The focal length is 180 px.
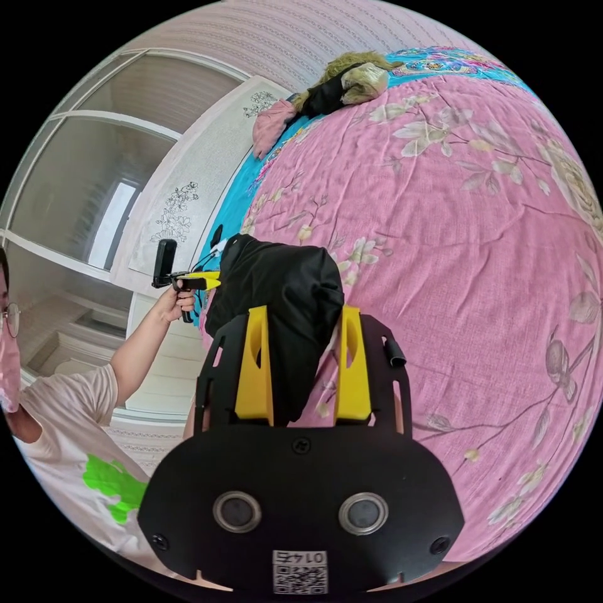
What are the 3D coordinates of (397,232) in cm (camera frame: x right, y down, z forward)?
(11.3, -8.7, 17.4)

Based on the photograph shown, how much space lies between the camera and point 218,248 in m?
0.704

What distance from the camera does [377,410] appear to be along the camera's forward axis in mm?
59

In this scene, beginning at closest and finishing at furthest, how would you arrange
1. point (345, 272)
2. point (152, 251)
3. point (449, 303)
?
point (449, 303)
point (345, 272)
point (152, 251)

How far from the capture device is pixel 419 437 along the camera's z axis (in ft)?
0.344

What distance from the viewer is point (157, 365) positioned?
3.518ft

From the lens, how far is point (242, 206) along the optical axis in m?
0.708

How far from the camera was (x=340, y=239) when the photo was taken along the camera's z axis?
229 mm

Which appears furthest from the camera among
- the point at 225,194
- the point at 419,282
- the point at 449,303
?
the point at 225,194

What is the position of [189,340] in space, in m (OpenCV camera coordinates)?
(-0.874, 0.258, 1.227)

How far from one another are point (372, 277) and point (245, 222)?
560mm

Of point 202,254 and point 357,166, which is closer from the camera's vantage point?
point 357,166

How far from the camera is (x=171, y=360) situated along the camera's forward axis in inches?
45.05

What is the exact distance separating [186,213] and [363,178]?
111.2 cm

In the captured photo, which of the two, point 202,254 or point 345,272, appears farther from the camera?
point 202,254

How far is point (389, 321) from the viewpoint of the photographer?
15.6 cm

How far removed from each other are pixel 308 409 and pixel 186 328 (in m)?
1.339

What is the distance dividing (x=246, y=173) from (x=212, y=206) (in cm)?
31.5

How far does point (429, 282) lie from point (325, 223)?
0.596 feet

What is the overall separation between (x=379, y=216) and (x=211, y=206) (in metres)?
1.156

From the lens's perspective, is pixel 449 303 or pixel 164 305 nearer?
pixel 449 303

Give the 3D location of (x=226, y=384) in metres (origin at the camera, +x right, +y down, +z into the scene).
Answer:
(-0.032, 0.033, 0.069)

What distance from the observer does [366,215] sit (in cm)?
20.9
